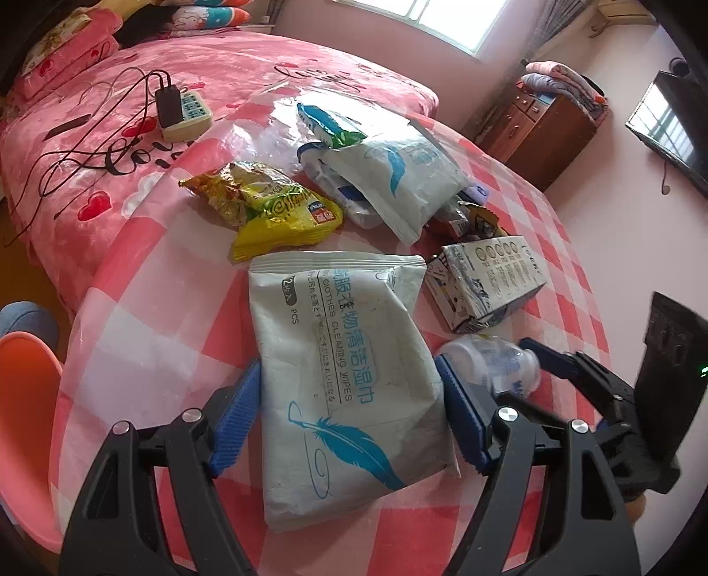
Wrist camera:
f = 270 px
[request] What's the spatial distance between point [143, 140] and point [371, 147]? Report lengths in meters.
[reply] About 0.434 m
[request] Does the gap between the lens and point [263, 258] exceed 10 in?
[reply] No
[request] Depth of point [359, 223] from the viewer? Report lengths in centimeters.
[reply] About 19.7 cm
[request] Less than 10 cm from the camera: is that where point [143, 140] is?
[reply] No
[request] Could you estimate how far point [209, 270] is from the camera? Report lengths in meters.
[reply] About 0.148 m
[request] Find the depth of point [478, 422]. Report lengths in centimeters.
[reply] About 6.9 cm
